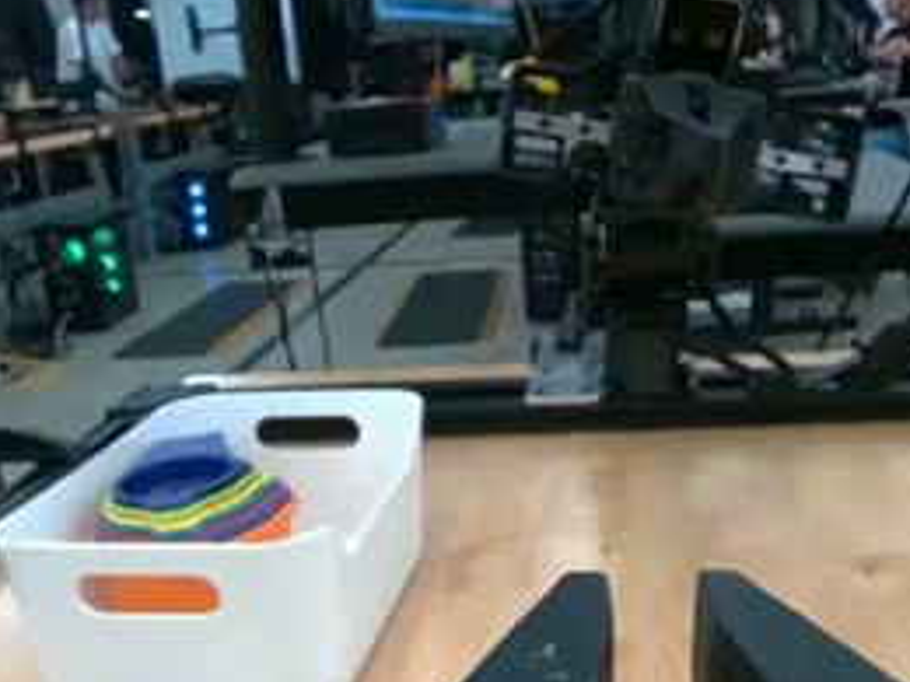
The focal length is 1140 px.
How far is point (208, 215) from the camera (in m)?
5.732
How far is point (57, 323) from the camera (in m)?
4.662
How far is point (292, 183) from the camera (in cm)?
114.7
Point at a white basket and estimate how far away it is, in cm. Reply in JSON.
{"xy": [250, 662], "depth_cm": 42.8}
